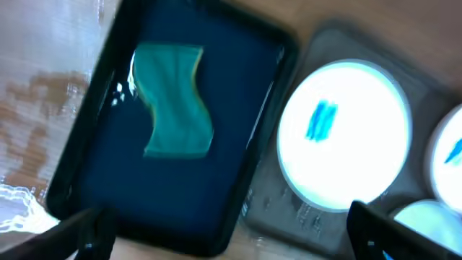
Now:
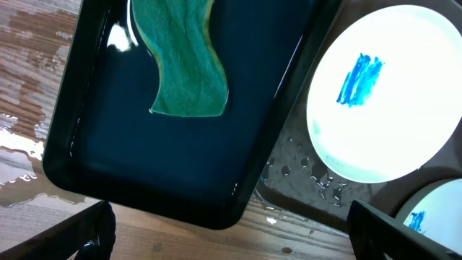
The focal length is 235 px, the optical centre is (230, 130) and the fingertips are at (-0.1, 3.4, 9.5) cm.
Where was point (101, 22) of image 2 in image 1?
[108, 80]
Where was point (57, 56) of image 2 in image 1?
[66, 106]
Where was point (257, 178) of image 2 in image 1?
[240, 207]
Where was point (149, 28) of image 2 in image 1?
[147, 83]
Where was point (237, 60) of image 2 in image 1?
[219, 106]
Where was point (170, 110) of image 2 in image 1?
[163, 147]
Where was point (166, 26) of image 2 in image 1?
[161, 80]
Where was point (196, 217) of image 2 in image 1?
[185, 246]
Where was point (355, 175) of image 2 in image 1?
[330, 204]
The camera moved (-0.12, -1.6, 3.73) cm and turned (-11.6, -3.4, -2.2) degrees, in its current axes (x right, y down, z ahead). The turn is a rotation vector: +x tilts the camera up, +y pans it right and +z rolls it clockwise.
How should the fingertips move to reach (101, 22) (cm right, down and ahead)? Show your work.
Match in image 1: (108, 80)
Lens distortion: small
With the camera's turn undone = (108, 80) rotated by (11.6, 3.4, 2.2) degrees = (121, 25)
Disparity in x = 121 - 101 = 20 px
Pixels from centre = 121 - 230 = -109 px
Depth = (focal length * move right - pixels from centre * move ahead) / disparity = (235 * (-0.12) - (-109) * 3.73) / 20 = (-28.2 - (-406.57)) / 20 = 378.37 / 20 = 18.9 cm
Right of the camera ~ -10.5 cm
Down from the camera ~ -8.8 cm
From the fingertips = (right, down, depth) - fingertips = (-10.5, -8.8, 18.9) - (-0.1, 3.4, 9.5) = (-10.4, -12.2, 9.4) cm
Between the fingers? no
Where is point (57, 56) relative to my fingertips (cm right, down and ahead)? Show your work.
Match in image 1: (66, 106)
Lens distortion: small
With the camera's turn undone = (66, 106) rotated by (11.6, 3.4, 2.2) degrees = (81, 52)
Disparity in x = 81 - 57 = 24 px
Pixels from centre = 81 - 230 = -149 px
Depth = (focal length * move right - pixels from centre * move ahead) / disparity = (235 * (-0.12) - (-149) * 3.73) / 24 = (-28.2 - (-555.77)) / 24 = 527.57 / 24 = 22.0 cm
Right of the camera ~ -16.5 cm
Down from the camera ~ -7.0 cm
From the fingertips = (right, down, depth) - fingertips = (-16.5, -7.0, 22.0) - (-0.1, 3.4, 9.5) = (-16.4, -10.4, 12.5) cm
Between the fingers? no
